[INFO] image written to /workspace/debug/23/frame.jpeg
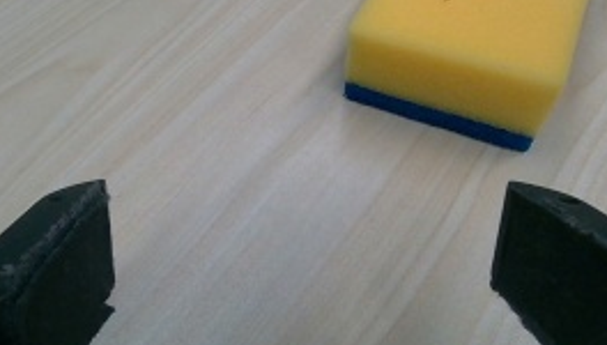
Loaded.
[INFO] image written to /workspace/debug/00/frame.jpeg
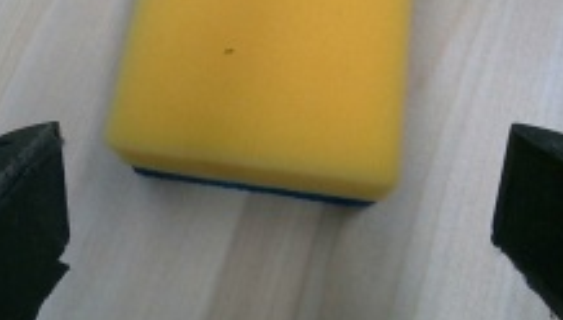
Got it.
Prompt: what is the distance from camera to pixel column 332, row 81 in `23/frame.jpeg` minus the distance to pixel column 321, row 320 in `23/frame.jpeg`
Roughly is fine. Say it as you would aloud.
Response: Fifty-four millimetres.

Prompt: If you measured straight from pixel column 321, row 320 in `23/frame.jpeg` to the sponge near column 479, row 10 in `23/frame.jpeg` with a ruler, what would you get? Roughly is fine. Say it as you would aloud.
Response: One hundred fifteen millimetres.

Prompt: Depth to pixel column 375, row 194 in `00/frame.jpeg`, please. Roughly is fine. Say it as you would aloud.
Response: One hundred thirty-six millimetres.

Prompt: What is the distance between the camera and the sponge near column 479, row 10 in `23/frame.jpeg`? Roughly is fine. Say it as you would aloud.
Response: One hundred seventy-three millimetres.

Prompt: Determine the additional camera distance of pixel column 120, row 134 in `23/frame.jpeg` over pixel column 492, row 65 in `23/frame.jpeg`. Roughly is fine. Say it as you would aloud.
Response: Thirty-one millimetres.

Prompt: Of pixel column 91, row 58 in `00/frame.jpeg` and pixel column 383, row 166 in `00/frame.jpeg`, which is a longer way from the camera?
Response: Pixel column 91, row 58 in `00/frame.jpeg`.

